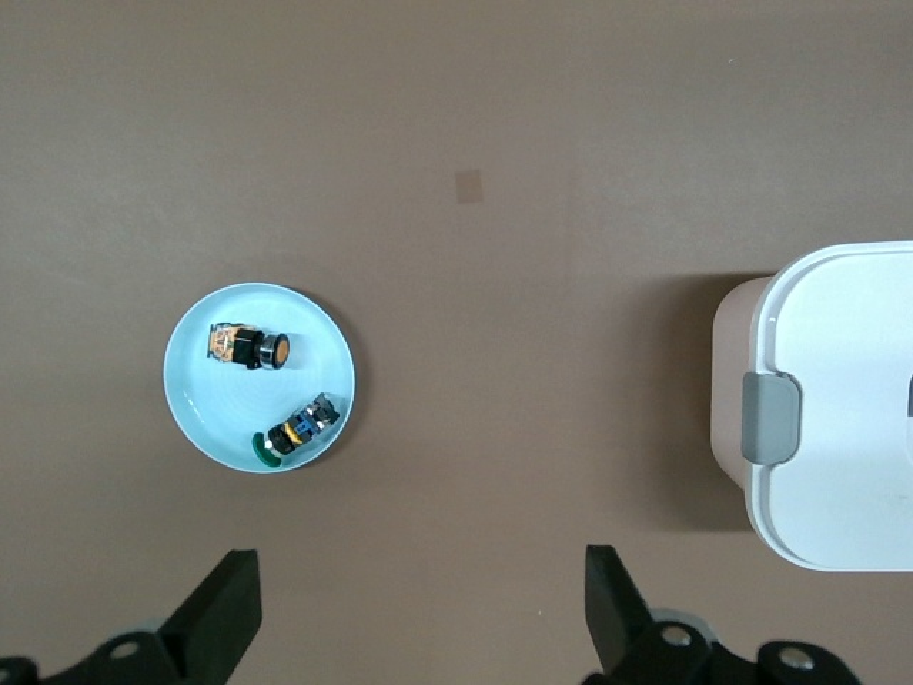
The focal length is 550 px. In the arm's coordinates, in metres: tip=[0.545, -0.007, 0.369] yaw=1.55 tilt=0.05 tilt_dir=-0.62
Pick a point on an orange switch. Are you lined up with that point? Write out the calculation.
Orange switch: at (254, 348)
Going straight down, the gripper lands at: (462, 361)
Error right in the picture ≈ -0.191 m
Error up in the picture ≈ 0.020 m
Picture right, in the arm's axes = (cos(yaw), sin(yaw)) = (cos(1.55), sin(1.55)) = (0.021, 1.000)
Picture up, in the arm's axes = (-sin(yaw), cos(yaw)) = (-1.000, 0.021)
Move = error right × picture right + error up × picture up = -0.191 × (0.021, 1.000) + 0.020 × (-1.000, 0.021) = (-0.024, -0.191) m
Target = tip + move = (0.545, -0.007) + (-0.024, -0.191) = (0.521, -0.198) m
Distance to move = √((-0.024)² + (-0.191)²) = 0.193 m
Lined up (within 0.02 m)? 0.193 ≥ 0.02, so no
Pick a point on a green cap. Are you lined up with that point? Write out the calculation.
Green cap: at (296, 433)
Going straight down, the gripper lands at: (462, 361)
Error right in the picture ≈ -0.155 m
Error up in the picture ≈ -0.059 m
Picture right, in the arm's axes = (cos(yaw), sin(yaw)) = (cos(1.55), sin(1.55)) = (0.021, 1.000)
Picture up, in the arm's axes = (-sin(yaw), cos(yaw)) = (-1.000, 0.021)
Move = error right × picture right + error up × picture up = -0.155 × (0.021, 1.000) + (-0.059) × (-1.000, 0.021) = (0.056, -0.156) m
Target = tip + move = (0.545, -0.007) + (0.056, -0.156) = (0.601, -0.163) m
Distance to move = √(0.056² + (-0.156)²) = 0.166 m
Lined up (within 0.02 m)? 0.166 ≥ 0.02, so no
